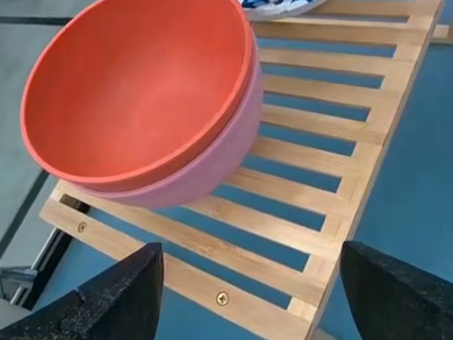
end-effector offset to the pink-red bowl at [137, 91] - Left 70 mm / up 32 mm / forward 192 mm
